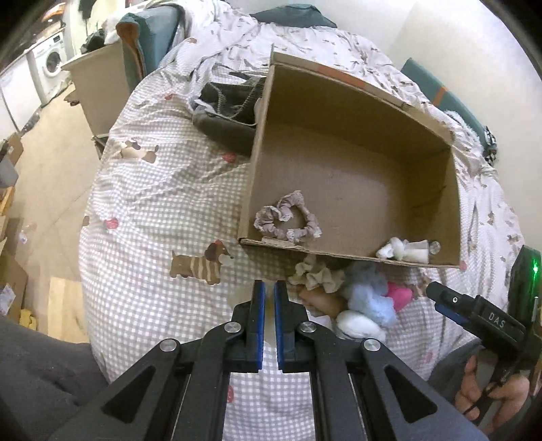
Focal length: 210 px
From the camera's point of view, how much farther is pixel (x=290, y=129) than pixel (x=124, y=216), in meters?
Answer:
The front-to-back separation from pixel (x=124, y=216) back to pixel (x=290, y=129) is 0.05 metres.
